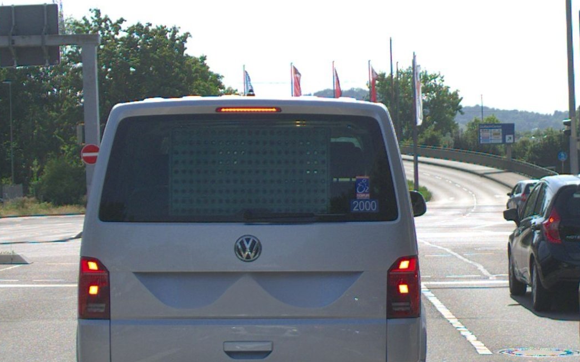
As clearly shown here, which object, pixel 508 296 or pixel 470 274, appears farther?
pixel 470 274

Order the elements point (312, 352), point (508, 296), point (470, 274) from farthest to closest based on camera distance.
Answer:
point (470, 274) > point (508, 296) > point (312, 352)

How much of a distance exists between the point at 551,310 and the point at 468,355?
17.6 ft

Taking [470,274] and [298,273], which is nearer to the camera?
[298,273]

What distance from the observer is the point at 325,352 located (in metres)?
9.78

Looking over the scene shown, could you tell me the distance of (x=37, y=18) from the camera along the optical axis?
57.1 m

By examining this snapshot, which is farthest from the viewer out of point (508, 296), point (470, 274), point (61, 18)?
point (61, 18)

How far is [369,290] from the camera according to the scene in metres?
9.77

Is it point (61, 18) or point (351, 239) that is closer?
point (351, 239)

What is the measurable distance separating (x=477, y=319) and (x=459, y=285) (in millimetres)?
5348

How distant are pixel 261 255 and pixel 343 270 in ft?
1.51

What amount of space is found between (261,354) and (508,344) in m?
7.91

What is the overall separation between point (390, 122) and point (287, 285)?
1.01 m

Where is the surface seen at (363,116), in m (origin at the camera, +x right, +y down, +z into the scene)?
(0.39, -0.33, 9.98)

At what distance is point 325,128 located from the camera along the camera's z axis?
9905 millimetres

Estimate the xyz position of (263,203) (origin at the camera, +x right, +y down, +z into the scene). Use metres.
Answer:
(-0.13, 0.12, 9.84)

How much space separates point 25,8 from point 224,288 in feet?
158

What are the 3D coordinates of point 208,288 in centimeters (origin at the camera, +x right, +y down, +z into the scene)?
(-41, 53, 958)

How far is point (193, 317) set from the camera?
9.81 m

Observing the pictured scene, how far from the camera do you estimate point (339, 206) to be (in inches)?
388

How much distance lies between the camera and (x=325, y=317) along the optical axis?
980 cm

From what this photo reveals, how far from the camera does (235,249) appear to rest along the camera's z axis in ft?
32.1

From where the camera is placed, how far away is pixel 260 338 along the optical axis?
9790 millimetres
